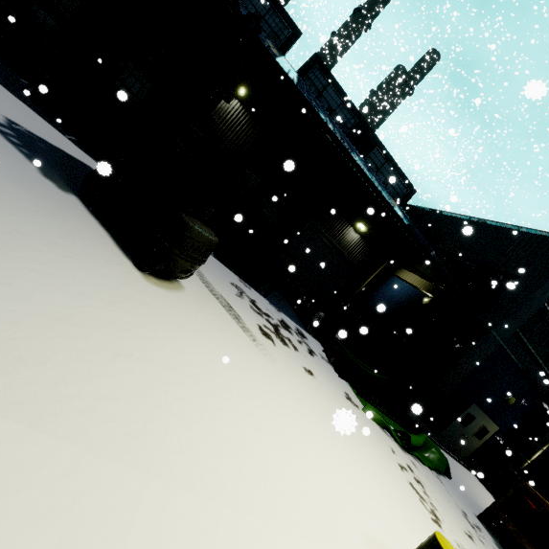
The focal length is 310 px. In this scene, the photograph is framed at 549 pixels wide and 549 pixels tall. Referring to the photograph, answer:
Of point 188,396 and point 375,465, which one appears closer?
point 188,396

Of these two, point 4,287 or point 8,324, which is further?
point 4,287

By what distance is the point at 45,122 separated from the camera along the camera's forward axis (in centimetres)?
800

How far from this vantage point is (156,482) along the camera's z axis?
85.3 inches

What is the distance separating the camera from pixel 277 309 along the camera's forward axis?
36.9 feet

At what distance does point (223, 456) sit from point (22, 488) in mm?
1840

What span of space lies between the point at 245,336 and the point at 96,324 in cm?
350

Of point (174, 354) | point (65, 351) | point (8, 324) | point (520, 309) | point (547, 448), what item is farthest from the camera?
point (547, 448)

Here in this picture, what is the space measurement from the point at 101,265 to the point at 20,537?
3.37 metres

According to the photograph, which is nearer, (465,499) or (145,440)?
(145,440)

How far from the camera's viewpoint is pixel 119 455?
2279 millimetres

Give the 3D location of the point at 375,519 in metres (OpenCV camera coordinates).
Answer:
(1.44, 3.51, 4.37)

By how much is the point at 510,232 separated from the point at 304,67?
13.9 metres

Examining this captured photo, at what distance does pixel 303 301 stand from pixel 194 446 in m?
13.5

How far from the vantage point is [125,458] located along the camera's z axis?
2.30 meters

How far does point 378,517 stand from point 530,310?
1215 cm

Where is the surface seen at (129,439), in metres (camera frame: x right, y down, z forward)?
(-1.16, 1.32, 2.46)

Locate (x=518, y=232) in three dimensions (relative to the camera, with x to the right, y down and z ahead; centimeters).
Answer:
(1171, -201, 1461)

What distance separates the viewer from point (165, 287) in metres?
5.32

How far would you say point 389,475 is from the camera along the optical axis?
626 cm

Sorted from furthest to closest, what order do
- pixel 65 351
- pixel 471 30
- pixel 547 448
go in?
pixel 547 448 → pixel 471 30 → pixel 65 351

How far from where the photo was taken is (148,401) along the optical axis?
9.63ft

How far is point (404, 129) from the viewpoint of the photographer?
7570mm
